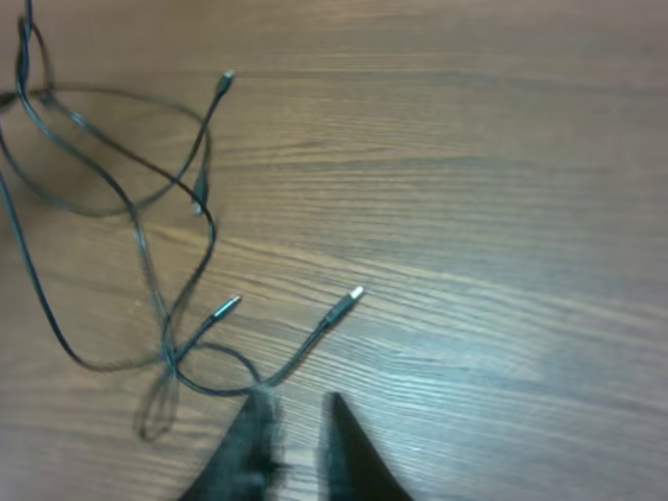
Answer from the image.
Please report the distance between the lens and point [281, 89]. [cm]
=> Approx. 50.9 centimeters
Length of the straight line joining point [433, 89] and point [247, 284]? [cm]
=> Approx. 27.2 centimeters
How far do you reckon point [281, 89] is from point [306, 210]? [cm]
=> Approx. 16.3 centimeters
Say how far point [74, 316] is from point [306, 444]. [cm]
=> Approx. 27.3 centimeters
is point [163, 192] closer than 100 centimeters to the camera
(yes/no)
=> Yes
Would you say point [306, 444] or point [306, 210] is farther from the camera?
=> Point [306, 210]
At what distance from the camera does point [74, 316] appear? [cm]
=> Approx. 44.4 centimeters
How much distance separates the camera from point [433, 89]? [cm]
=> Approx. 46.6 centimeters
